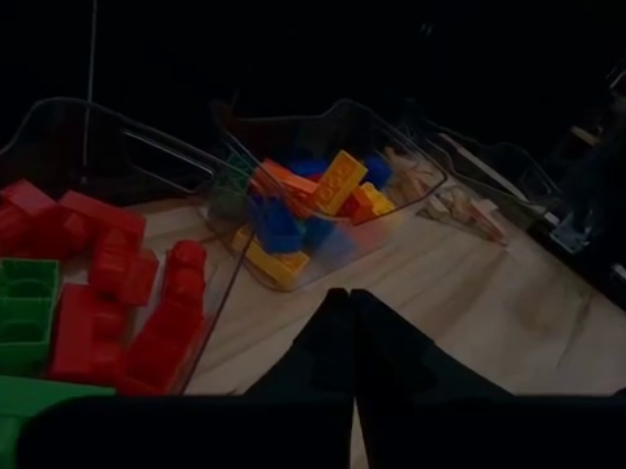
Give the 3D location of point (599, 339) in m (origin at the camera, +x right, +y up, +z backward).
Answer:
(0.408, -0.150, -0.595)

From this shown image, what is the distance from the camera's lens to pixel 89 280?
0.292 meters

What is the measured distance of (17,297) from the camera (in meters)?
0.248

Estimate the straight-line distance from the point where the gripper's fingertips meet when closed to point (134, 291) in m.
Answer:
0.236

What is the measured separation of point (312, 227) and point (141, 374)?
0.700ft

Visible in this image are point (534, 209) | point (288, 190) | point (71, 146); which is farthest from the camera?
point (534, 209)

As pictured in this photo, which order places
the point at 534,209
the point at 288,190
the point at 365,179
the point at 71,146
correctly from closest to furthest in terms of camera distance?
the point at 71,146 < the point at 288,190 < the point at 365,179 < the point at 534,209

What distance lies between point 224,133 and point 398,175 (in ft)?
1.205

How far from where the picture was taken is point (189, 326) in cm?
29.3

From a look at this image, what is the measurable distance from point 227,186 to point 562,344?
0.469m

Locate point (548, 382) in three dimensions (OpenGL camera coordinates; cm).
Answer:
(26.7, -16.8, -47.4)

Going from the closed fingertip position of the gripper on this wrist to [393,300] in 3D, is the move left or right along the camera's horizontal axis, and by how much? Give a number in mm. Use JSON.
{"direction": "right", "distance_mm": 79}

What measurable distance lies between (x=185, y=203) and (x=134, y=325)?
0.167m

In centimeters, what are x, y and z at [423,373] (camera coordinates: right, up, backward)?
(1.7, -2.1, -6.3)

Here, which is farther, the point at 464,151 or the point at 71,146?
the point at 464,151

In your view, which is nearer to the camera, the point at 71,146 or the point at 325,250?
the point at 71,146

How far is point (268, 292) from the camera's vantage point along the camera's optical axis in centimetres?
40.2

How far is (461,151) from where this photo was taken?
797 millimetres

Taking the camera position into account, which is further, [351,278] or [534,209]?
[534,209]

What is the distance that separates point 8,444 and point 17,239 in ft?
0.439

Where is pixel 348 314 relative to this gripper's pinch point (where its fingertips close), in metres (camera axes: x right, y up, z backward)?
(-0.003, 0.004, 0.021)

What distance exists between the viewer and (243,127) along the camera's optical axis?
0.437 meters

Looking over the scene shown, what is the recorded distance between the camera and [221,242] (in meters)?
0.423

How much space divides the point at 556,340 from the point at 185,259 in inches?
19.07

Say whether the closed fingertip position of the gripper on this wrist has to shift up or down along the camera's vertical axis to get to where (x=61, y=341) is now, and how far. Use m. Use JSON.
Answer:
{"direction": "down", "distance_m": 0.044}

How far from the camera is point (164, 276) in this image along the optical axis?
1.069ft

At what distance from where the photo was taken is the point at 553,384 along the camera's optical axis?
0.473 meters
